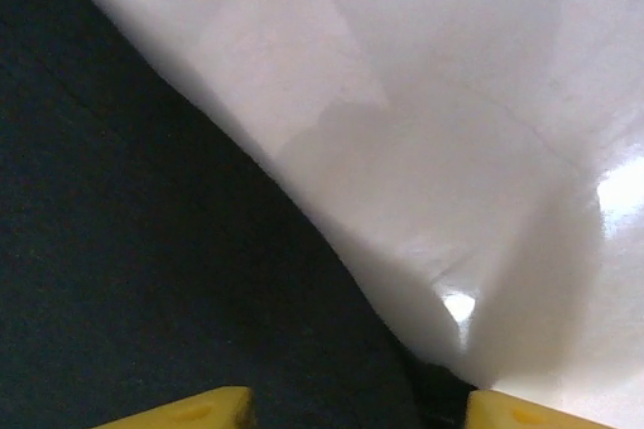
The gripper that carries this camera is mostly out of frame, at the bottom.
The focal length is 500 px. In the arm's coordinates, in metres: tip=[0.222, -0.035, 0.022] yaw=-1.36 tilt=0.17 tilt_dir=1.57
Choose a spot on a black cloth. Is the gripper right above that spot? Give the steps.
Black cloth: pixel (137, 271)
Spot straight below the gripper: (364, 401)
Error right in the picture ≈ -0.043 m
Error up in the picture ≈ 0.025 m
Picture right, in the arm's axes = (cos(yaw), sin(yaw)) = (cos(-1.36), sin(-1.36)) = (0.209, -0.978)
Picture up, in the arm's axes = (-sin(yaw), cos(yaw)) = (0.978, 0.209)
Move = error right × picture right + error up × picture up = -0.043 × (0.209, -0.978) + 0.025 × (0.978, 0.209) = (0.015, 0.047) m
Goal = tip + move = (0.222, -0.035) + (0.015, 0.047) = (0.237, 0.012) m
Distance to move = √(0.015² + 0.047²) = 0.049 m
Lined up (within 0.02 m)? 0.049 ≥ 0.02, so no
